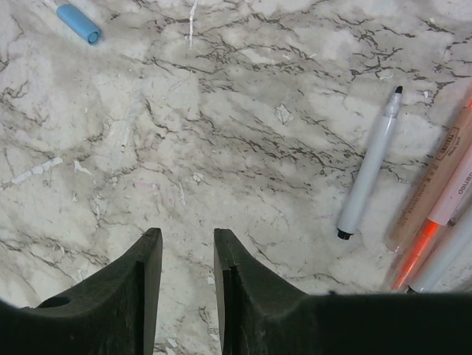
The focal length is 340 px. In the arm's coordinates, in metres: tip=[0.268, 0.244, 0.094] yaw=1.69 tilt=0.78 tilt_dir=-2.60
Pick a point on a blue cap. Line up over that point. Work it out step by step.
Blue cap: pixel (70, 15)
Going straight down, the gripper lands at: (239, 199)
Error right in the picture ≈ -0.115 m
Error up in the picture ≈ 0.122 m
Picture right, in the arm's axes = (cos(yaw), sin(yaw)) = (cos(1.69), sin(1.69)) = (-0.119, 0.993)
Picture up, in the arm's axes = (-sin(yaw), cos(yaw)) = (-0.993, -0.119)
Move = error right · picture right + error up · picture up = -0.115 · (-0.119, 0.993) + 0.122 · (-0.993, -0.119) = (-0.107, -0.129) m
Target = tip + move = (0.268, 0.244) + (-0.107, -0.129) = (0.161, 0.115) m
Length of the move = √((-0.107)² + (-0.129)²) = 0.168 m
Lined up to begin with (within 0.02 m)? 0.168 ≥ 0.02, so no
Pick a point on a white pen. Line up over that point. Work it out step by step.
White pen: pixel (384, 130)
Going straight down, the gripper lands at: (239, 199)
Error right in the picture ≈ 0.081 m
Error up in the picture ≈ 0.044 m
Picture right, in the arm's axes = (cos(yaw), sin(yaw)) = (cos(1.69), sin(1.69)) = (-0.119, 0.993)
Picture up, in the arm's axes = (-sin(yaw), cos(yaw)) = (-0.993, -0.119)
Move = error right · picture right + error up · picture up = 0.081 · (-0.119, 0.993) + 0.044 · (-0.993, -0.119) = (-0.053, 0.075) m
Target = tip + move = (0.268, 0.244) + (-0.053, 0.075) = (0.215, 0.319) m
Length of the move = √((-0.053)² + 0.075²) = 0.092 m
Lined up to begin with (within 0.02 m)? 0.092 ≥ 0.02, so no
